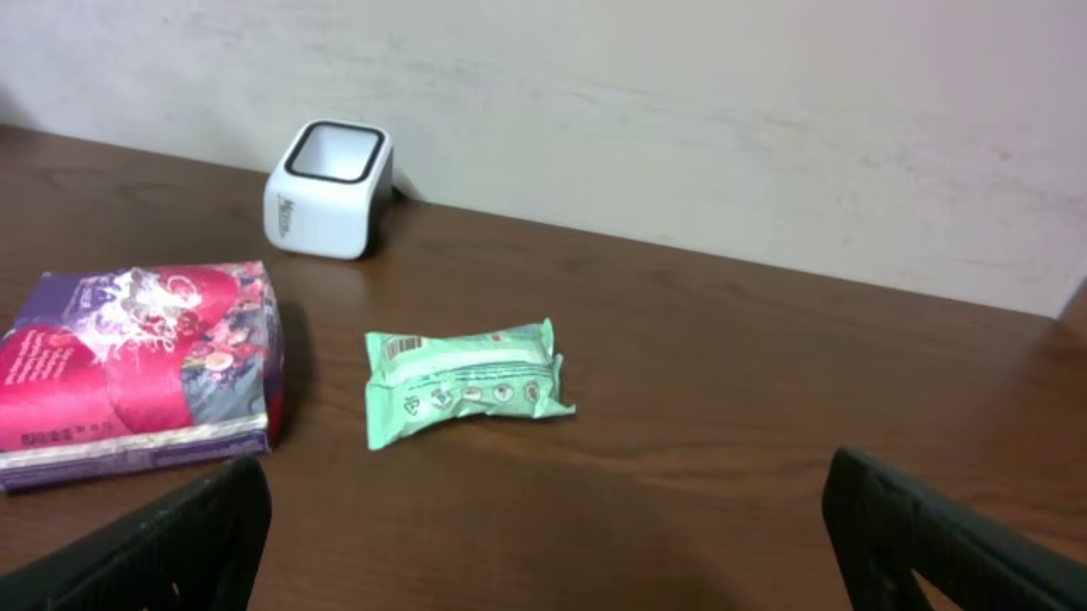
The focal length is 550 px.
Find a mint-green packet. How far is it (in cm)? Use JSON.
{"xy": [447, 379], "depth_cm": 32.1}
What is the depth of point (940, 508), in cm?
7.0
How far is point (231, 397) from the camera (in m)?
0.266
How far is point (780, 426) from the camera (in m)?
0.377
